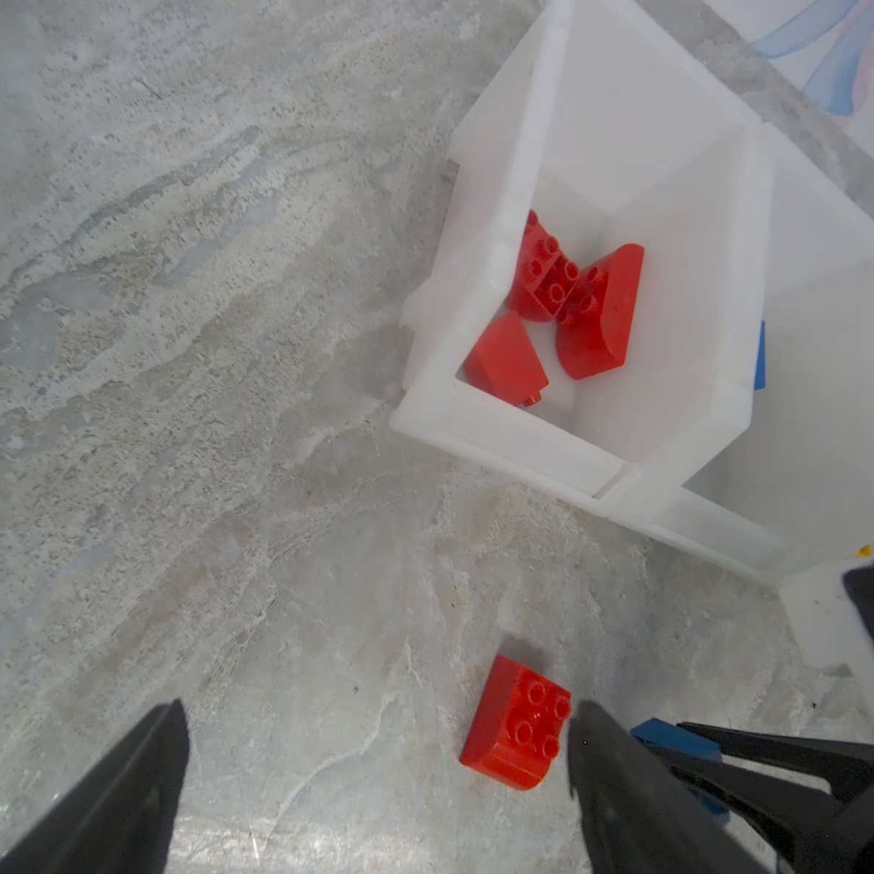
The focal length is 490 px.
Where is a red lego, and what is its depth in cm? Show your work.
Position in the image: (526, 708)
Endpoints: (500, 781), (538, 674)
Span in pixels = √((538 − 500)² + (781 − 674)²) = 114 px
Real span ≈ 4.7 cm
Depth = focal length × real span / span in pixels = 490 × 4.7 / 114 = 20.2 cm
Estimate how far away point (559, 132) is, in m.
0.251
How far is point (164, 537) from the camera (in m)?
0.185
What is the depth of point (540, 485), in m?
0.218
